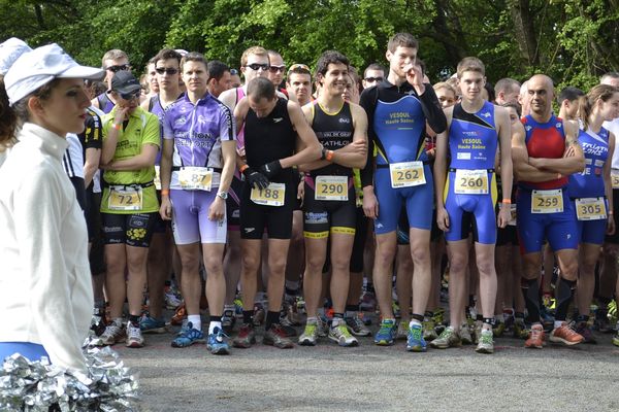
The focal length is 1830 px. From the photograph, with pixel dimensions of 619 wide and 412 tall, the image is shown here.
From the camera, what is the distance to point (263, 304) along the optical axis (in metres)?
18.2

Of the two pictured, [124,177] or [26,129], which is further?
[124,177]

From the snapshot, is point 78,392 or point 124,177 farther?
point 124,177

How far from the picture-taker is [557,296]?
53.7 feet

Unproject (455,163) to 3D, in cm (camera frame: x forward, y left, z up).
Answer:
(1550, -124, 36)

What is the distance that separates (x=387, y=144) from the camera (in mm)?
15603

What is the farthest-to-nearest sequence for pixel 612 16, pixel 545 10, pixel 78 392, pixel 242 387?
pixel 545 10 > pixel 612 16 > pixel 242 387 > pixel 78 392

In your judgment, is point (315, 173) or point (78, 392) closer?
point (78, 392)

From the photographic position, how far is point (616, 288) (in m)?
17.2

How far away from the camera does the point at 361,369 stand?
13.6 m

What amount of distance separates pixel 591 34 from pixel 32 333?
24.0 m

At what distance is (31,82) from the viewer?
578cm

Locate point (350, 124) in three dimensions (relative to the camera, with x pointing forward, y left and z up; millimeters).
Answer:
(15683, -350, 705)

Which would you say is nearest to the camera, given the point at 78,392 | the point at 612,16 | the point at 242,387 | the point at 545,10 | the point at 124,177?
the point at 78,392

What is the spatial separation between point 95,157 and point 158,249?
1.74 m

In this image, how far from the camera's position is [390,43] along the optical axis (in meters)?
15.9

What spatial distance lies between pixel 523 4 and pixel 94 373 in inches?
1225

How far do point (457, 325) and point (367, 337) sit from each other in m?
1.07

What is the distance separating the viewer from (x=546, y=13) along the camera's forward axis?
36215 mm

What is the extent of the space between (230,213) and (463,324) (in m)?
2.36

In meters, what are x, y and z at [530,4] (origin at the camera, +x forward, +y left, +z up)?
(36.56, -4.43, 4.04)

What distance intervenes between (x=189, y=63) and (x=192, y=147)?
2.52 ft

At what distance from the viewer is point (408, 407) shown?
11.4 m
